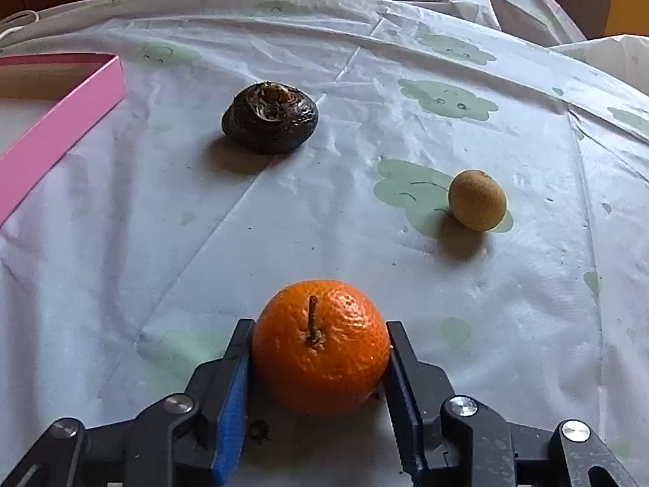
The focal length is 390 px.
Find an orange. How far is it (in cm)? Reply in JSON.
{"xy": [319, 342], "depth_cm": 9.2}
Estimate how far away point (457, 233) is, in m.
0.162
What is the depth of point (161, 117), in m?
0.214
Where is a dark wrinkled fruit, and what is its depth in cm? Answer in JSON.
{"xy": [270, 119], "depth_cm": 18.2}
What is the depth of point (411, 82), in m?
0.248
